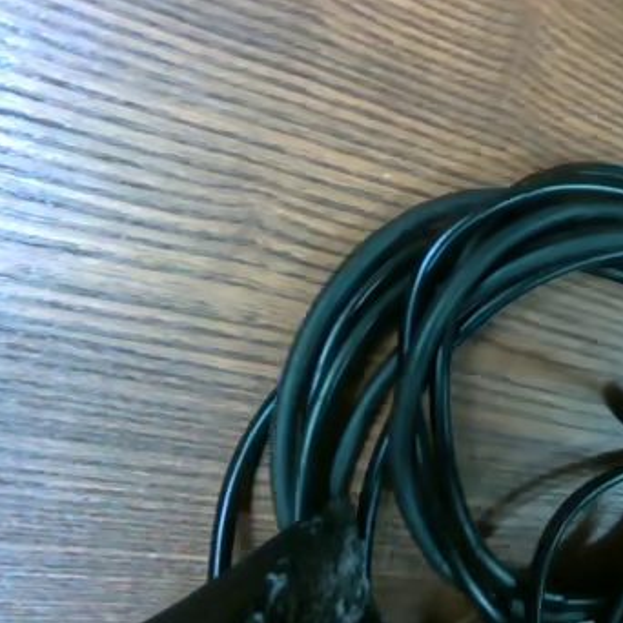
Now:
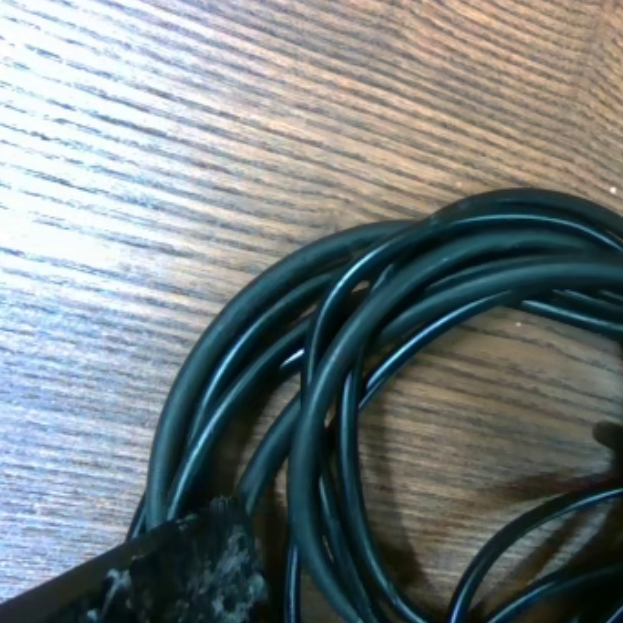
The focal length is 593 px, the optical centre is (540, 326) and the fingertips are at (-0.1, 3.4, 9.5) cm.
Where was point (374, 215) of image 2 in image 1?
[297, 209]
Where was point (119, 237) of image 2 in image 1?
[15, 237]
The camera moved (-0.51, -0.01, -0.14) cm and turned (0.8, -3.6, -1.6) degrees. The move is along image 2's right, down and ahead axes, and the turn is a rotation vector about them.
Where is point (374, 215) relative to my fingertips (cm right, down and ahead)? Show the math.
Same point in image 1: (297, 209)
Lens distortion: small
Without the rotation = (297, 209) rotated by (-0.8, 3.6, 1.6) degrees = (343, 214)
Parallax in x = 343 - 374 = -31 px
Pixels from centre = 343 - 540 = -197 px
Depth = (focal length × move right - pixels from centre × move ahead) / parallax = (593 × (-0.51) - (-197) × (-0.14)) / (-31) = (-302.43 - 27.58) / (-31) = -330.01 / (-31) = 10.6 cm
Right of the camera = (x - centre x) × depth / focal length = (374 - 540) × 10.6 / 593 = -3.0 cm
Down from the camera = (y - centre y) × depth / focal length = (215 - 326) × 10.6 / 593 = -2.0 cm
From the fingertips = (right, down, depth) - fingertips = (-3.0, -2.0, 10.6) - (-0.1, 3.4, 9.5) = (-2.9, -5.4, 1.1) cm
Between the fingers? no
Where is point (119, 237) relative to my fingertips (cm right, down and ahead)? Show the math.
Same point in image 1: (15, 237)
Lens distortion: small
Without the rotation = (15, 237) rotated by (-0.8, 3.6, 1.6) degrees = (81, 236)
Parallax in x = 81 - 119 = -38 px
Pixels from centre = 81 - 540 = -459 px
Depth = (focal length × move right - pixels from centre × move ahead) / parallax = (593 × (-0.51) - (-459) × (-0.14)) / (-38) = (-302.43 - 64.26) / (-38) = -366.69 / (-38) = 9.6 cm
Right of the camera = (x - centre x) × depth / focal length = (119 - 540) × 9.6 / 593 = -6.8 cm
Down from the camera = (y - centre y) × depth / focal length = (237 - 326) × 9.6 / 593 = -1.4 cm
From the fingertips = (right, down, depth) - fingertips = (-6.8, -1.4, 9.6) - (-0.1, 3.4, 9.5) = (-6.7, -4.8, 0.1) cm
Between the fingers? no
